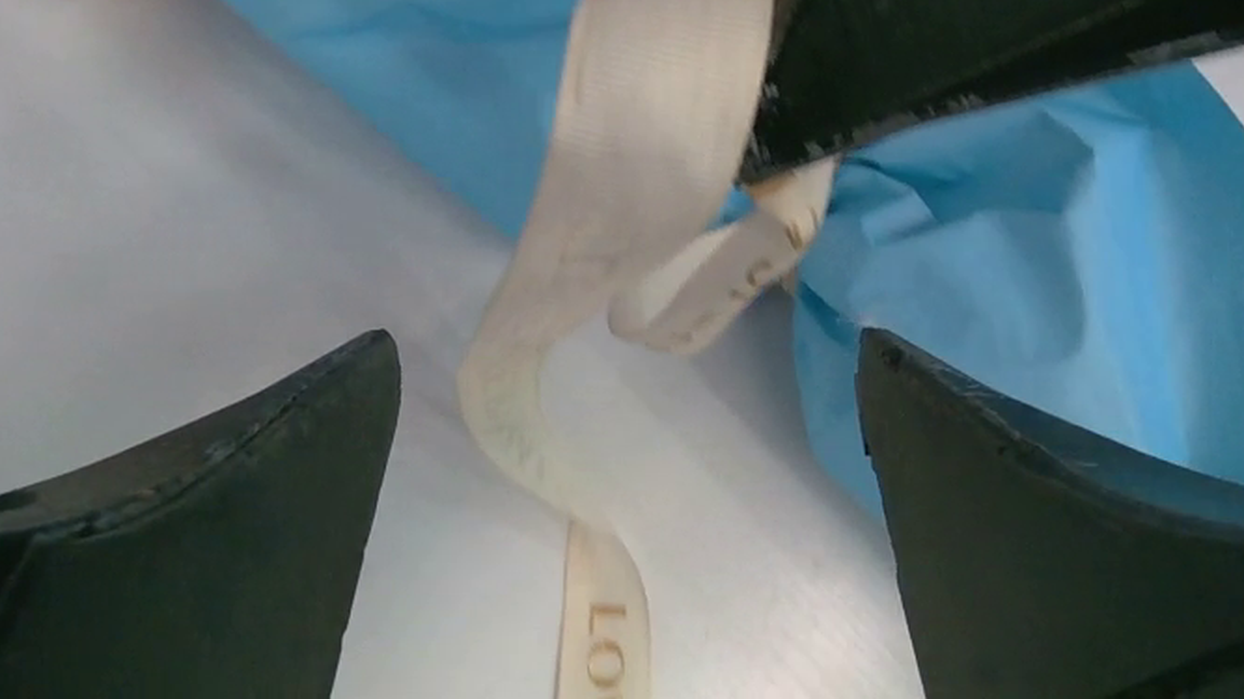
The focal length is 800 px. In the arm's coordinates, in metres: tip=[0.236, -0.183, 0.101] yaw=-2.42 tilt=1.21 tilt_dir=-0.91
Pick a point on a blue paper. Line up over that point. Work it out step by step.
Blue paper: pixel (1067, 233)
Spot straight below the gripper: (579, 413)
Error right in the image ≈ 0.104 m
Error up in the image ≈ 0.031 m
Image right, in the arm's axes = (cos(yaw), sin(yaw)) = (cos(-2.42), sin(-2.42)) = (-0.751, -0.661)
Image up, in the arm's axes = (-sin(yaw), cos(yaw)) = (0.661, -0.751)
Move = error right · image right + error up · image up = 0.104 · (-0.751, -0.661) + 0.031 · (0.661, -0.751) = (-0.058, -0.092) m
Goal = tip + move = (0.236, -0.183) + (-0.058, -0.092) = (0.178, -0.275) m
Distance to move = √((-0.058)² + (-0.092)²) = 0.109 m
Lined up before moving (within 0.02 m)? 0.109 ≥ 0.02, so no
